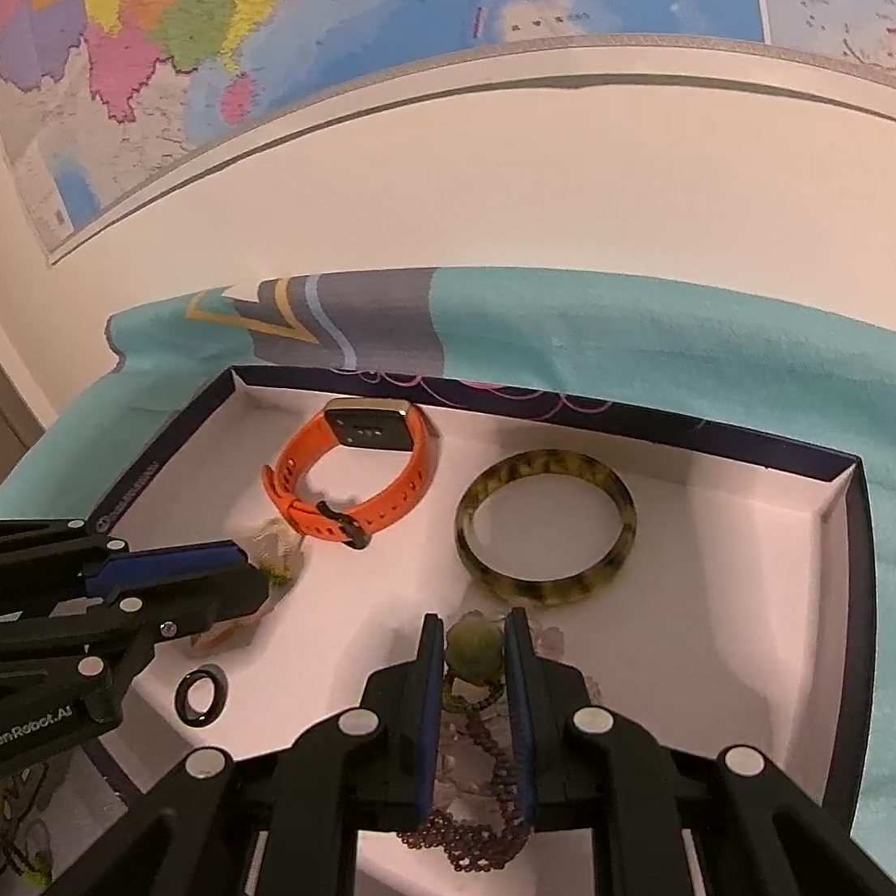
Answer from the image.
[request] If depth is the z coordinate along the optical axis, pointing away from the lens, is the depth of the orange watch higher than that of the green charm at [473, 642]? Answer in JSON.
[reply] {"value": "yes"}
[request] If they were matching objects, which would take up fewer pixels in this wrist-camera shot, the orange watch or the green charm? Answer in JSON.
[reply] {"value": "the orange watch"}
